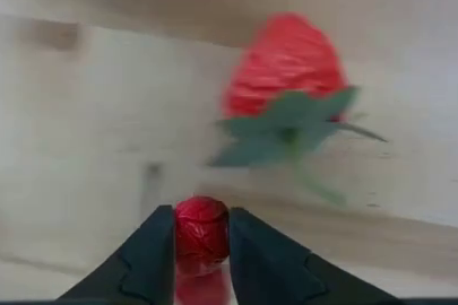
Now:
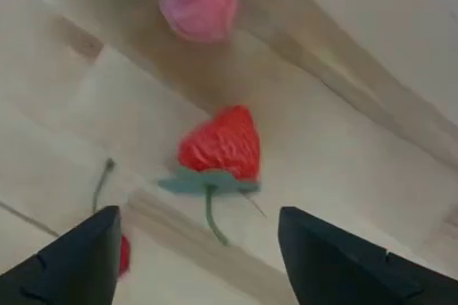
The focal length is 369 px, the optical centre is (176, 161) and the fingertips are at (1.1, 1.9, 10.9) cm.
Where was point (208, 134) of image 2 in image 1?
[249, 61]
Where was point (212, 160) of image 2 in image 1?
[267, 90]
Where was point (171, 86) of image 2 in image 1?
[183, 36]
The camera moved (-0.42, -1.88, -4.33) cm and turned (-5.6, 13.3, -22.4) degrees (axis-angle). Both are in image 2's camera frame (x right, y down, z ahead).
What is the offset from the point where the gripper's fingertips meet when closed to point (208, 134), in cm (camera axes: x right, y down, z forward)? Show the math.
In image 1: (249, 61)
Lens distortion: small
Corrected for the turn = (249, 61) rotated by (5.6, -13.3, 22.4) degrees = (205, 45)
Shift in y = 45 - 134 = -89 px
Pixels from centre = 45 - 161 = -116 px
Depth = (focal length × move down - pixels from centre × move ahead) / shift = (369 × (-1.88) - (-116) × (-4.33)) / (-89) = (-693.72 - 502.28) / (-89) = -1196 / (-89) = 13.4 cm
Right of the camera = (x - centre x) × depth / focal length = (208 - 176) × 13.4 / 369 = 1.2 cm
Down from the camera = (y - centre y) × depth / focal length = (134 - 161) × 13.4 / 369 = -1.0 cm
From the fingertips = (right, down, depth) - fingertips = (1.2, -1.0, 13.4) - (1.1, 1.9, 10.9) = (0.1, -2.9, 2.5) cm
If I closed now, would that point be between the fingertips? no
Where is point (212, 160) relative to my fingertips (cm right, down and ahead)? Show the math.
In image 1: (267, 90)
Lens distortion: small
Corrected for the turn = (267, 90) rotated by (5.6, -13.3, 22.4) degrees = (209, 79)
Shift in y = 79 - 160 = -81 px
Pixels from centre = 79 - 161 = -82 px
Depth = (focal length × move down - pixels from centre × move ahead) / shift = (369 × (-1.88) - (-82) × (-4.33)) / (-81) = (-693.72 - 355.06) / (-81) = -1048.78 / (-81) = 12.9 cm
Right of the camera = (x - centre x) × depth / focal length = (212 - 176) × 12.9 / 369 = 1.3 cm
Down from the camera = (y - centre y) × depth / focal length = (160 - 161) × 12.9 / 369 = 0.0 cm
From the fingertips = (right, down, depth) - fingertips = (1.3, 0.0, 12.9) - (1.1, 1.9, 10.9) = (0.2, -1.9, 2.0) cm
If I closed now, would that point be between the fingertips? no
